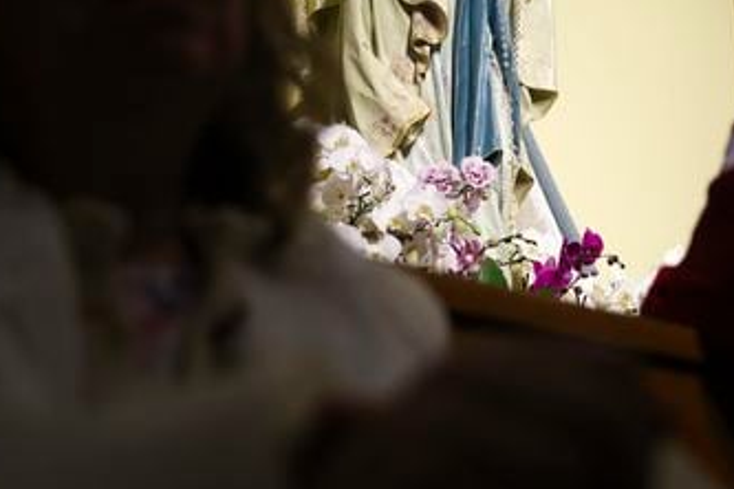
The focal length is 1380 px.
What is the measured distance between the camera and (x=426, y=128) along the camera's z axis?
2.54m

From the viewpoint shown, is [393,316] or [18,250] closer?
[18,250]

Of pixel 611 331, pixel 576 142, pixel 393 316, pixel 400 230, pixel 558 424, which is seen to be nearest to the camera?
pixel 558 424

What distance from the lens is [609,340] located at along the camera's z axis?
956 millimetres

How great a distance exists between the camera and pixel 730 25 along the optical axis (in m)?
4.12

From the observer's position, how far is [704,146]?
12.5 feet

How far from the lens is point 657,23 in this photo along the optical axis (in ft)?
12.7

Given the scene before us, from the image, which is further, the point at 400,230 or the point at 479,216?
the point at 479,216

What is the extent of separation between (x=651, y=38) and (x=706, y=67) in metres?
0.24

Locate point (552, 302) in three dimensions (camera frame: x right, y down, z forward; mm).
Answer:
(132, 42, 984)

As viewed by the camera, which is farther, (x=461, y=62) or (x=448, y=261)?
(x=461, y=62)

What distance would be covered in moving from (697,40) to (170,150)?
352cm

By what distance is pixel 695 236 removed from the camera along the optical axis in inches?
41.1

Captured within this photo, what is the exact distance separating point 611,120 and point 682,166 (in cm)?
28

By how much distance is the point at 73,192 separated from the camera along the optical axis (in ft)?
2.08

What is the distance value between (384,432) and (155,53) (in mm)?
292

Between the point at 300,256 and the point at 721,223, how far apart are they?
1.45 ft

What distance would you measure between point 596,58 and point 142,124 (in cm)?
311

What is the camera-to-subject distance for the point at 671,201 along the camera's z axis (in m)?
3.64

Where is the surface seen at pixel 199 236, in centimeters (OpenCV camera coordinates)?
(-8, 0, 66)

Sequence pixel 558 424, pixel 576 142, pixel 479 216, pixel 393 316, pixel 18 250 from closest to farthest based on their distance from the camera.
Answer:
pixel 558 424
pixel 18 250
pixel 393 316
pixel 479 216
pixel 576 142

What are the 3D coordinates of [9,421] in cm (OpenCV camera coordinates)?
(-10, 5, 40)

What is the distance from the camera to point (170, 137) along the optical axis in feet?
2.12
